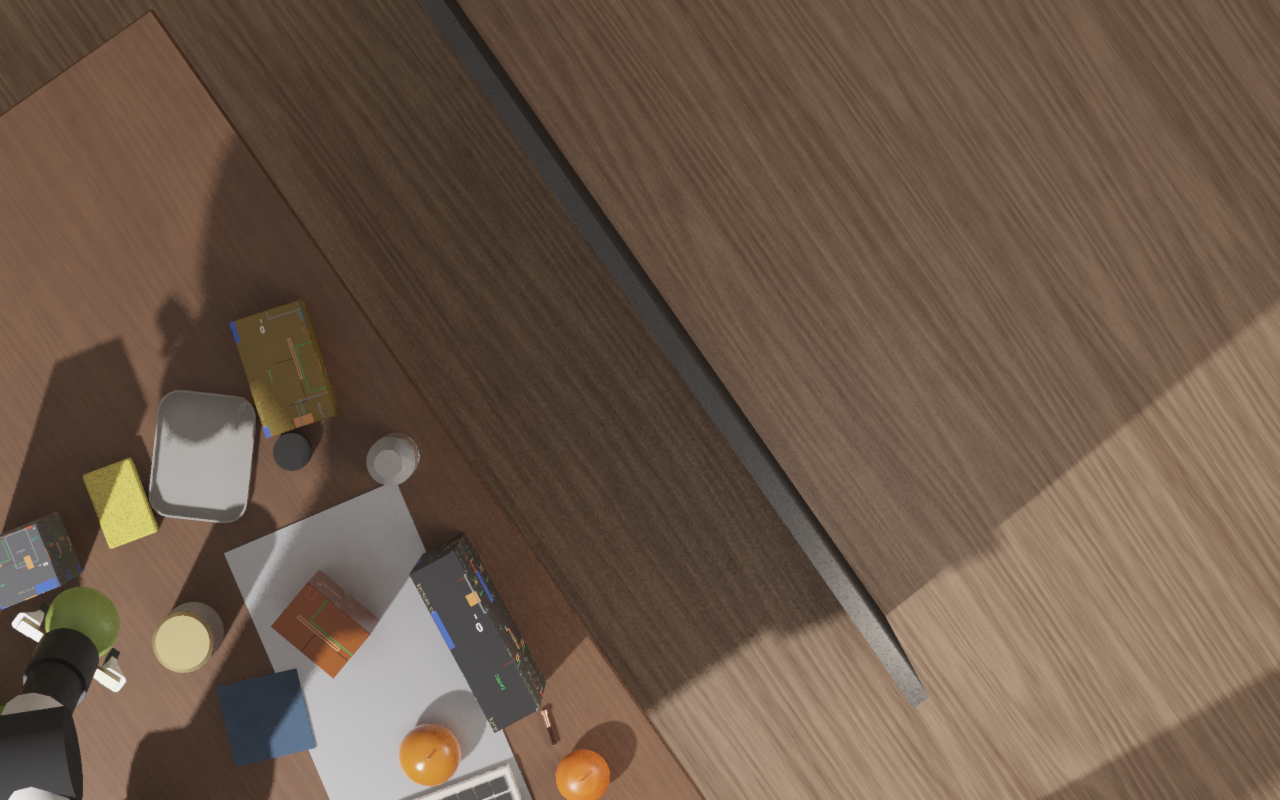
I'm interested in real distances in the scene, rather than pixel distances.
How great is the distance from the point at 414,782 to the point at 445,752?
0.054 meters

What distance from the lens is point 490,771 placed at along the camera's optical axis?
15.994 feet

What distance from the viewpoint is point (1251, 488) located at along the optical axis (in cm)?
553.3

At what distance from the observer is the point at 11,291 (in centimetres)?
486.8

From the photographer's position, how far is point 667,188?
551.9 cm

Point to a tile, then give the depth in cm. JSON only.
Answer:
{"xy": [265, 717], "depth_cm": 488.2}

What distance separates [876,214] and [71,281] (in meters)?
1.130

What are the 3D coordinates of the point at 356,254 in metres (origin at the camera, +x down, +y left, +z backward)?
(-0.181, 0.353, -5.525)

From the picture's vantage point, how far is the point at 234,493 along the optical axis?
487.4cm

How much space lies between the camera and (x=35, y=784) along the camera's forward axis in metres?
4.379

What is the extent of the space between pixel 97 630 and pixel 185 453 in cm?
32.1

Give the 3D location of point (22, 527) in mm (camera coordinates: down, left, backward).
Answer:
(136, 660, -4743)

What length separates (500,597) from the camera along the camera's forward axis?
15.982 ft

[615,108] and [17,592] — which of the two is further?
[615,108]

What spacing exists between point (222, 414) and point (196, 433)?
3.5cm

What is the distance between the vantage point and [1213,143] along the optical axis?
551.4 cm

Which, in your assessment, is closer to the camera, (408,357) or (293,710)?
(293,710)

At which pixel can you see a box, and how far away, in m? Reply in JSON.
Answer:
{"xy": [35, 559], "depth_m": 4.700}
